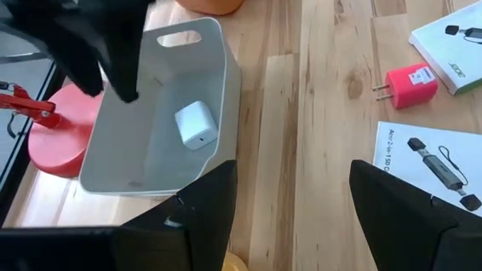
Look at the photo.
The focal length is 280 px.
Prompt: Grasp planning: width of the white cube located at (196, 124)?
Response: 4.2 cm

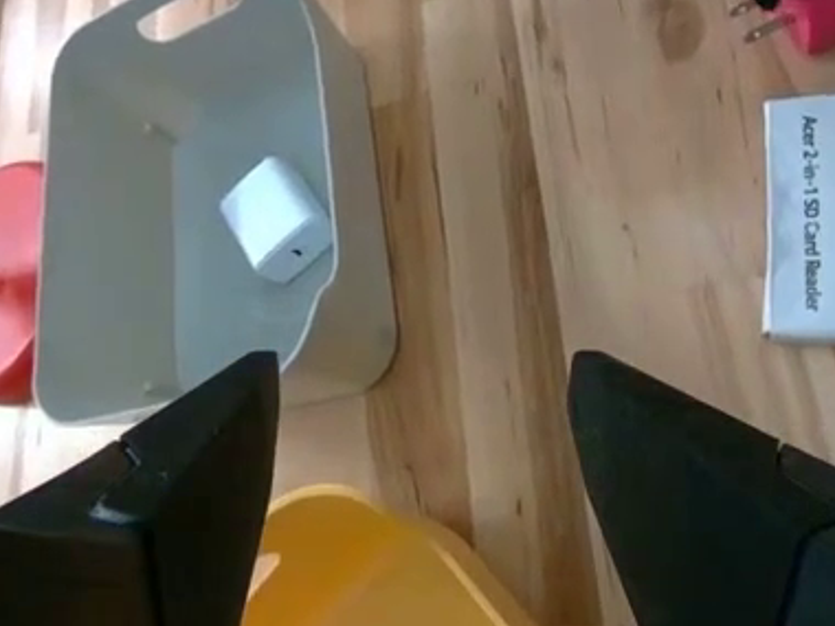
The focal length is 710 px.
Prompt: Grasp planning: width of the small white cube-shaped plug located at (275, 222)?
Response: 4.2 cm

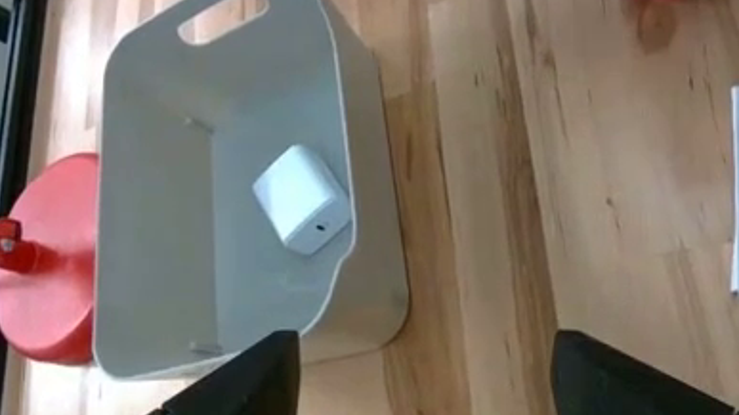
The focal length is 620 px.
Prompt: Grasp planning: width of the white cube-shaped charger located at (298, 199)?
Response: 4.2 cm

